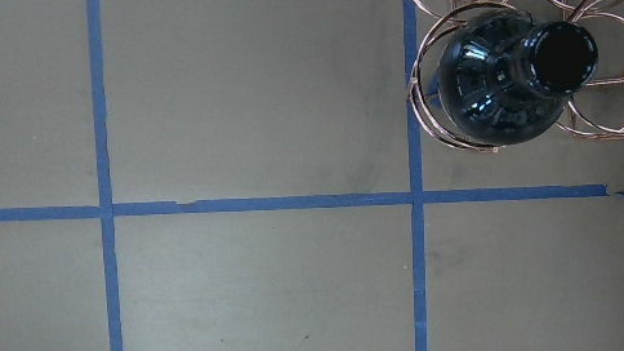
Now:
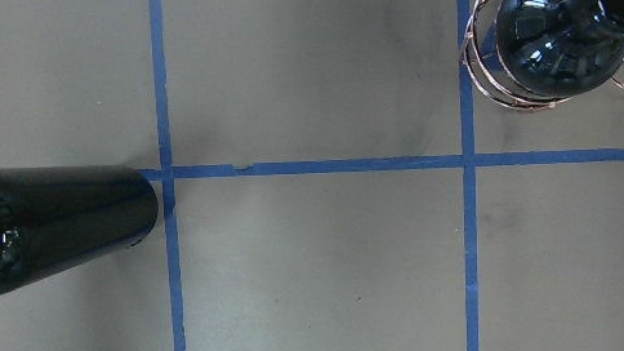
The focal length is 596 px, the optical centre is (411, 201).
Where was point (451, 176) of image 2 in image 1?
[400, 213]
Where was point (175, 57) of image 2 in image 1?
[117, 92]
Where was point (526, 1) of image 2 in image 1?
[468, 52]
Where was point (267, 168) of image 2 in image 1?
[212, 205]
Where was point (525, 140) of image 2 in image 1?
[472, 177]
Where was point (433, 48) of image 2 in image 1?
[381, 86]
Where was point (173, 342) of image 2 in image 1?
out of view
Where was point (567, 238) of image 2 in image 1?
[514, 273]
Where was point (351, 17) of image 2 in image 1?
[298, 54]
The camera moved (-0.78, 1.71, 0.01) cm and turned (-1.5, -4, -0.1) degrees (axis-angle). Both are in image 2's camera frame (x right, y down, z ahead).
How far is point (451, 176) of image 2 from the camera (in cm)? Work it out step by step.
Match in image 1: (400, 213)
Lens distortion: small
With the camera's turn undone = (400, 213) rotated by (1.5, 4, 0.1) degrees = (442, 197)
Disparity in y = 197 - 176 = 21 px
Pixels from centre = 197 - 201 = -4 px
Depth = (focal length * move down - pixels from centre * move ahead) / disparity = (596 * 1.71 - (-4) * 0.01) / 21 = (1019.16 - (-0.04)) / 21 = 1019.2 / 21 = 48.5 cm
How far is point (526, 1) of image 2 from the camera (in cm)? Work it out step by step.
Match in image 1: (468, 52)
Lens distortion: small
With the camera's turn undone = (468, 52) rotated by (1.5, 4, 0.1) degrees = (511, 34)
Disparity in y = 34 - 1 = 33 px
Pixels from centre = 34 - 201 = -167 px
Depth = (focal length * move down - pixels from centre * move ahead) / disparity = (596 * 1.71 - (-167) * 0.01) / 33 = (1019.16 - (-1.67)) / 33 = 1020.83 / 33 = 30.9 cm
